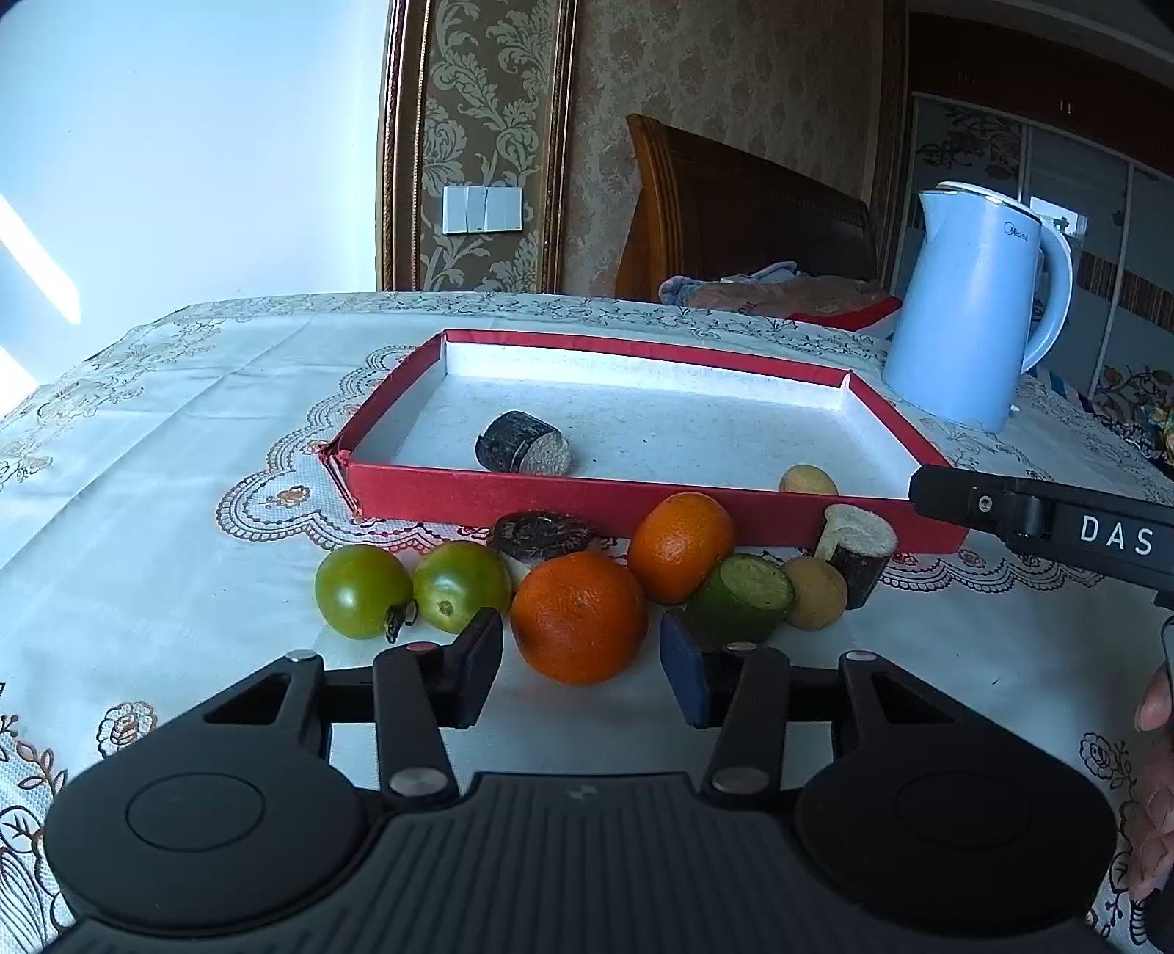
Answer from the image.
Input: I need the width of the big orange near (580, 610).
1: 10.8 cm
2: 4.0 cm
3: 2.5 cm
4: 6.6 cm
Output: 2
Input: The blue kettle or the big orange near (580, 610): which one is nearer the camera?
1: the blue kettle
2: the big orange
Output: 2
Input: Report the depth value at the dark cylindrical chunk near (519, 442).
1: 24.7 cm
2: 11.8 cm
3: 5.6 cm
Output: 1
